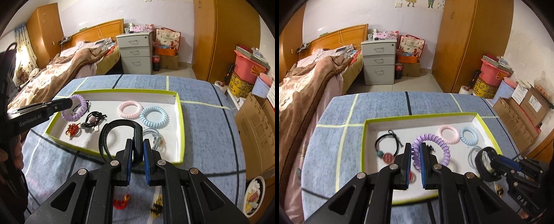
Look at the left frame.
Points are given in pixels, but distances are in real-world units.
Operator: The spot at pixel (130, 203) to the spot at pixel (80, 191), how far? Roughly is fine.
Robot: 0.11 m
Operator: Of the spot at pixel (66, 82) and the spot at pixel (80, 191), which one is farther from the camera?
Robot: the spot at pixel (66, 82)
Operator: What depth would a depth sensor at the camera report for the spot at pixel (82, 116)? Roughly is fine.
Robot: 0.23 m
Operator: Along the viewing direction, how far away is the spot at pixel (155, 121)? Roughly is fine.
Robot: 0.20 m
